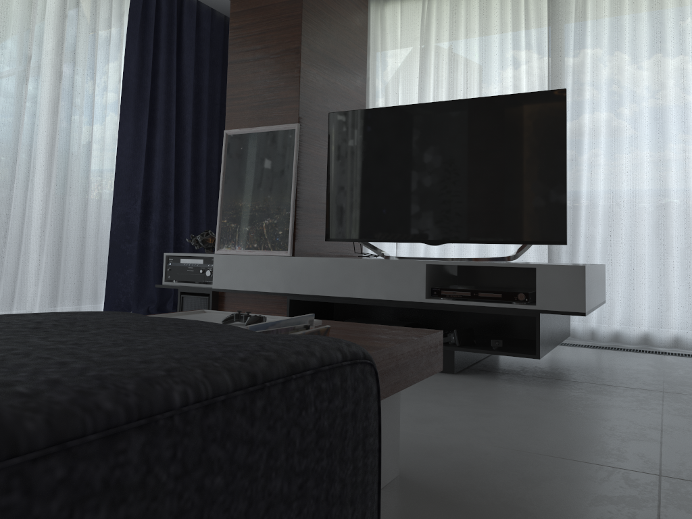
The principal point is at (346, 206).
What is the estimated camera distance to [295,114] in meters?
3.18

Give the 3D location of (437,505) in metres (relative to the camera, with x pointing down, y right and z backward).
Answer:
(0.64, 0.19, -1.27)

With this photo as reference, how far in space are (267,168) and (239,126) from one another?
329 mm

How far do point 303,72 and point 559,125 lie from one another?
4.43 feet

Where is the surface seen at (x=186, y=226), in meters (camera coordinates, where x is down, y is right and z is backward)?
(0.16, -1.25, -4.70)

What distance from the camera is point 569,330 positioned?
3174 millimetres

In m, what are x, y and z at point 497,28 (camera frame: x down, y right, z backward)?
(-1.27, 1.09, -4.28)

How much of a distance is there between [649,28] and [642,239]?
4.39ft

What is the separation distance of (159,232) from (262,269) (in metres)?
1.71

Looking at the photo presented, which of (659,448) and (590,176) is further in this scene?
(590,176)

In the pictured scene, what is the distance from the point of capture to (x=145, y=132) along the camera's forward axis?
14.3 feet

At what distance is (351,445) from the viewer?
214 millimetres

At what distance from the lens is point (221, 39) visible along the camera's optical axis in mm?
5141

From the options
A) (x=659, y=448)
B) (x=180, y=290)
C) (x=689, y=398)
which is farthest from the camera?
(x=180, y=290)

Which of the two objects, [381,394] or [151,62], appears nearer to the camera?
[381,394]

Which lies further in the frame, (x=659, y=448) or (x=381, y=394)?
(x=659, y=448)

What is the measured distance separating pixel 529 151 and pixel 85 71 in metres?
2.93

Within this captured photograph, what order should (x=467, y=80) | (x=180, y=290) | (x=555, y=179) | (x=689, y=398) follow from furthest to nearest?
1. (x=467, y=80)
2. (x=180, y=290)
3. (x=555, y=179)
4. (x=689, y=398)

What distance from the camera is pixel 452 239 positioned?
9.42ft

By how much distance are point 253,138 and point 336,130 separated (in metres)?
0.46

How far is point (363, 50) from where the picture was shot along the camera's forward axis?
12.7 feet

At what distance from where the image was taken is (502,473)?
1.47 m

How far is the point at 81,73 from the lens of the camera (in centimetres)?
398
